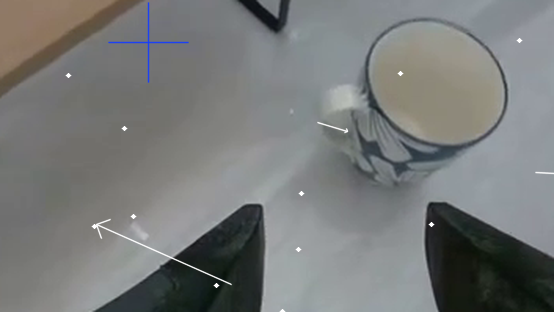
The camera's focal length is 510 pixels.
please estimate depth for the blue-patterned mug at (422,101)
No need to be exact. approx. 283 millimeters
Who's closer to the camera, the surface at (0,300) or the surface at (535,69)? the surface at (0,300)
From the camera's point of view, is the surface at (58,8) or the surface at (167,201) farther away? the surface at (167,201)
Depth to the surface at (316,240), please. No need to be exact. approx. 356 millimeters
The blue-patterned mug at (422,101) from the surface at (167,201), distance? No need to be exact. approx. 186 millimeters
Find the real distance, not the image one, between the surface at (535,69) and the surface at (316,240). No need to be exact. approx. 246 millimeters
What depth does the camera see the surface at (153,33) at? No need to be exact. approx. 406 millimeters
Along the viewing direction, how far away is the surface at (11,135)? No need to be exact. approx. 366 millimeters
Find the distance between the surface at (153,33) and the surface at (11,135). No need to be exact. approx. 128 millimeters
